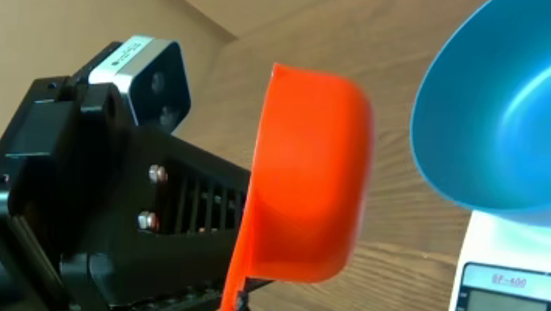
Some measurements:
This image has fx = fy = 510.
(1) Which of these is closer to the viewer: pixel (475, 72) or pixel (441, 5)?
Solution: pixel (475, 72)
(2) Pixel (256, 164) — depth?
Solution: 0.13 m
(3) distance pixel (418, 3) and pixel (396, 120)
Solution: 0.16 m
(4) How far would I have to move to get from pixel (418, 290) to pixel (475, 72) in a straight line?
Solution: 0.17 m
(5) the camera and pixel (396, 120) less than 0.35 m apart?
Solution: no
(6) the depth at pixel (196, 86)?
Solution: 1.02 m
